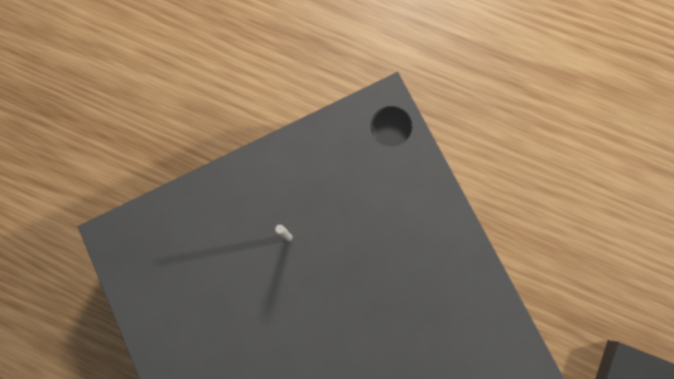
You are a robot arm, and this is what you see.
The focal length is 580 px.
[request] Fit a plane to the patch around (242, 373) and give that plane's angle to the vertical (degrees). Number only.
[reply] 90
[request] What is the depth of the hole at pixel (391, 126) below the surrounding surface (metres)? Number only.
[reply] 0.011
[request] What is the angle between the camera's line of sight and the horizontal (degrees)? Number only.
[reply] 78
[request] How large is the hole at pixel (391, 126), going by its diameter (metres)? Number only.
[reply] 0.024
